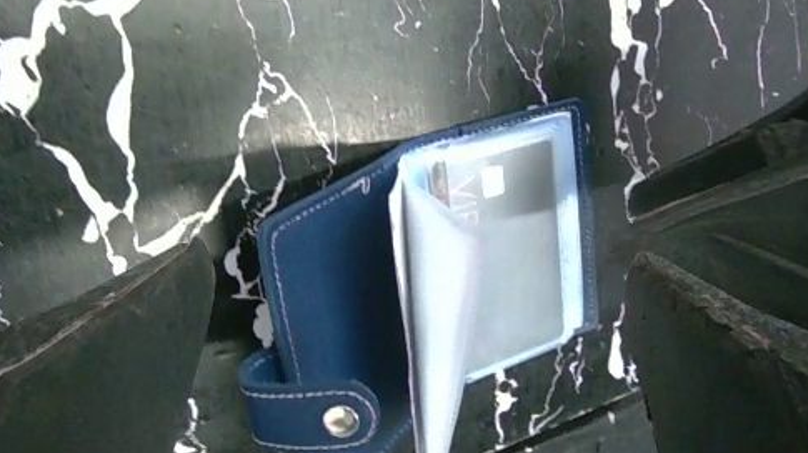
Quick one: depth of the card holder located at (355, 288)?
22.5 centimetres.
Looking at the gripper, is the card holder off to its left or its right?
Left.
